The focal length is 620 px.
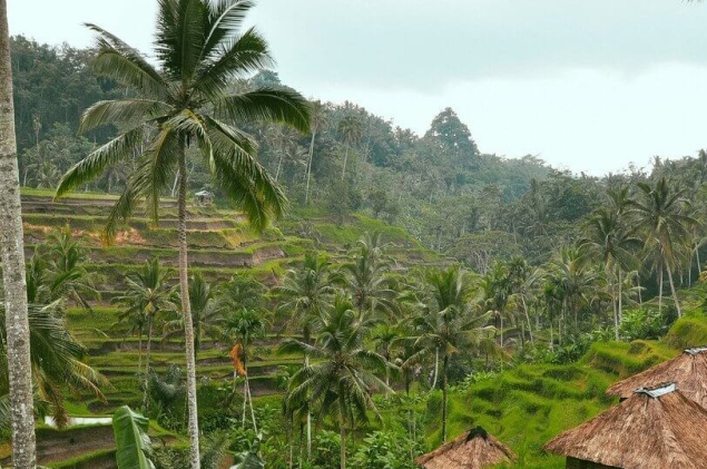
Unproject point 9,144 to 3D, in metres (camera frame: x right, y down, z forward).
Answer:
(-4.37, -1.14, 8.12)

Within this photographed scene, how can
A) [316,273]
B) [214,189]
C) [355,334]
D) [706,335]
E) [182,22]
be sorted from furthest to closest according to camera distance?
[214,189] > [316,273] > [706,335] > [355,334] > [182,22]

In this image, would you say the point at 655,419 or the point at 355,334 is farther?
the point at 355,334

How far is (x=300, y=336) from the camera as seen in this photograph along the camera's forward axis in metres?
48.4

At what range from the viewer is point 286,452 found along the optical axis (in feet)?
108

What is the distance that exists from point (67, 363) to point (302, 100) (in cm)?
719

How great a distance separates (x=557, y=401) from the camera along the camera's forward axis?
31380mm

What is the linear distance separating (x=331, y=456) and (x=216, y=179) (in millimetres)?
23552

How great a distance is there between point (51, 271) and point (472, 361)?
29362 millimetres

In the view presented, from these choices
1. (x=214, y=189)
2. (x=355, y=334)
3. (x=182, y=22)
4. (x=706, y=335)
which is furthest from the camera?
(x=214, y=189)

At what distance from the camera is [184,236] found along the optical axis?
14.4 metres

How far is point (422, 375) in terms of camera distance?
4747cm

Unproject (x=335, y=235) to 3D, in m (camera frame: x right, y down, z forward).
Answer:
(-2.10, 0.15, 74.65)

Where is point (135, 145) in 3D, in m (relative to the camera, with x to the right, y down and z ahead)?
(-4.59, -1.87, 13.35)

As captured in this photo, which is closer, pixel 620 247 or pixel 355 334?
pixel 355 334

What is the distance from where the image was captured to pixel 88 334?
141 feet

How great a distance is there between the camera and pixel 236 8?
13.2 metres

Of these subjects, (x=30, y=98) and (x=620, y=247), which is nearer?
(x=620, y=247)

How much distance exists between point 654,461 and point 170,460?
15078mm

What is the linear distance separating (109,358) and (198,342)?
7537 mm

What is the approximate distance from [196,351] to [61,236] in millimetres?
11450

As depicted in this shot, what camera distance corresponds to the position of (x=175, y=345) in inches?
1819

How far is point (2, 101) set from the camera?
8138 mm
